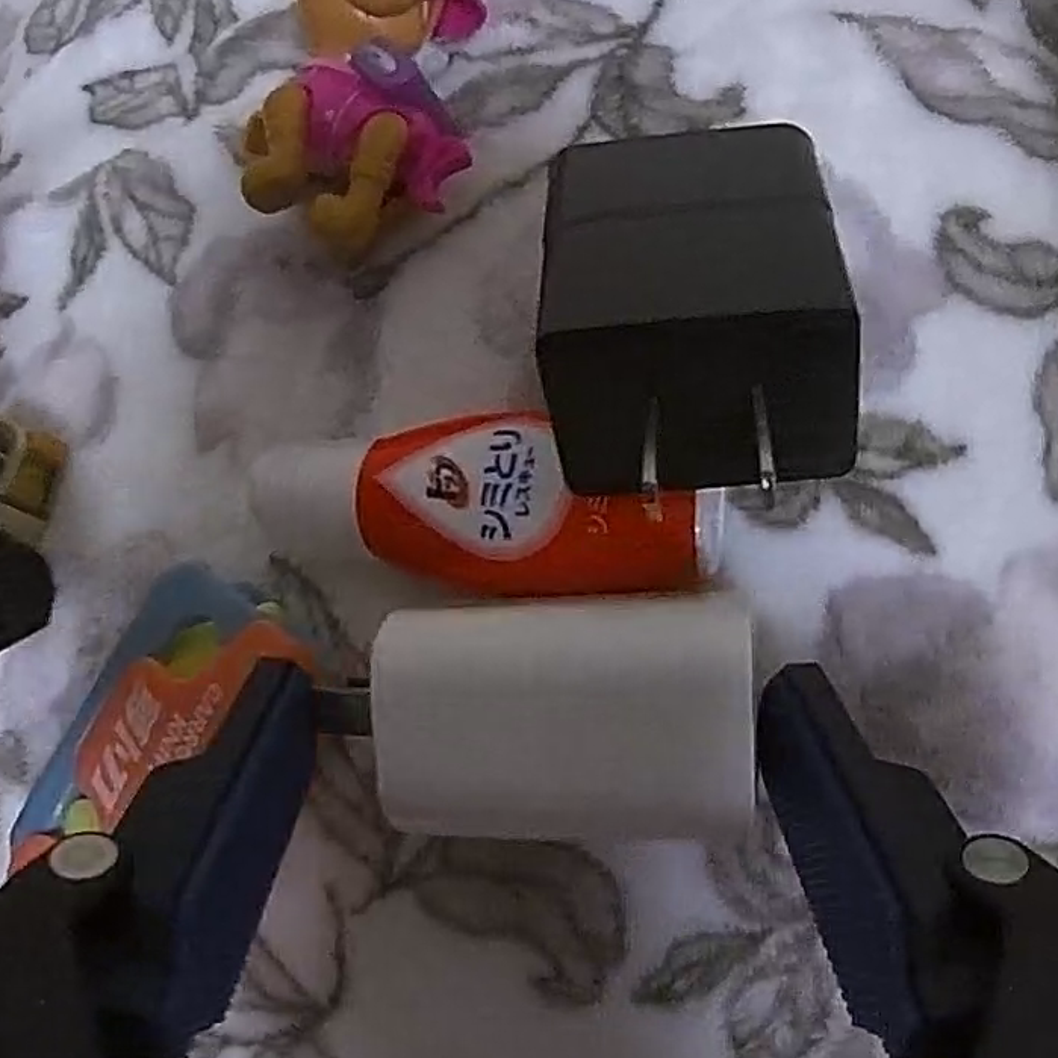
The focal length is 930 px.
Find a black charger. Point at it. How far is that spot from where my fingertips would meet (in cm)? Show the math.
Where the fingertips would meet: at (535, 689), depth ≈ 12.9 cm
Black charger: at (692, 297), depth ≈ 10.4 cm
Forward = object depth - fingertip depth = 10.4 - 12.9 = -2.5 cm
Right of the fingertips ≈ 1.8 cm
Down from the fingertips ≈ -5.2 cm
Distance = √(forward² + right² + down²) = √((-2.5)² + 1.8² + (-5.2)²) = 6.0 cm
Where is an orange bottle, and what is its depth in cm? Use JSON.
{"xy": [465, 501], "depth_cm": 13.1}
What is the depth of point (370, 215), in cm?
16.3
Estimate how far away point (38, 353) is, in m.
0.20
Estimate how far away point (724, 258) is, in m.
0.11
